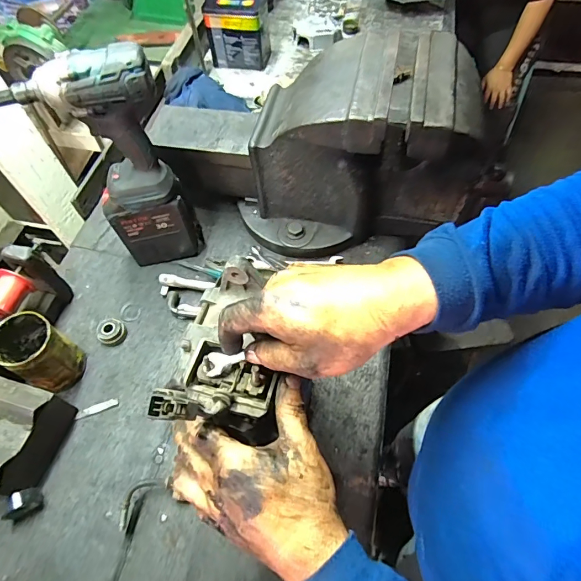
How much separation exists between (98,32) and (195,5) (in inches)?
17.53

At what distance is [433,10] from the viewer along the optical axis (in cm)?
101.5

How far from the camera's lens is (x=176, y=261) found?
2.310 ft

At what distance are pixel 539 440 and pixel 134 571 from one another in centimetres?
47.7

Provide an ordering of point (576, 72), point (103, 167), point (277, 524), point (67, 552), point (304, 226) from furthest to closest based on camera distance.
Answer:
point (576, 72) → point (103, 167) → point (304, 226) → point (67, 552) → point (277, 524)

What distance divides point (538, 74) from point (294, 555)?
267.8 centimetres

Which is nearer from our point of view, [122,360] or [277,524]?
[277,524]

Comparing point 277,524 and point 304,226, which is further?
point 304,226

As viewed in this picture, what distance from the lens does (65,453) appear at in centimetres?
55.2

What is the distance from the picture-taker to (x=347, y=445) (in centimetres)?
54.9

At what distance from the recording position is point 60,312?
651 millimetres

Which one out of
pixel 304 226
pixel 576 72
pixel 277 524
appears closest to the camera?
pixel 277 524

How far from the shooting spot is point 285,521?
0.28 m

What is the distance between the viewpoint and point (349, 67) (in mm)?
530

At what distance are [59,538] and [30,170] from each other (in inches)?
24.77

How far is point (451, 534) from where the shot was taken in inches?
11.78

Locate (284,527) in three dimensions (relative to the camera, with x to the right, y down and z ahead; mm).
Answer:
(-4, 165, 279)

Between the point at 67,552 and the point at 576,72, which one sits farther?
the point at 576,72

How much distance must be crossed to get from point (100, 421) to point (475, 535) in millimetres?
491

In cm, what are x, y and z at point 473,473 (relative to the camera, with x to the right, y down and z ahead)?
(13.4, 13.4, 29.5)

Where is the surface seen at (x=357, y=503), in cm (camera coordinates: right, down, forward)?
(8.4, 27.0, 50.8)

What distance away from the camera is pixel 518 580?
0.803 ft

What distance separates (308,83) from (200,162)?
8.31 inches
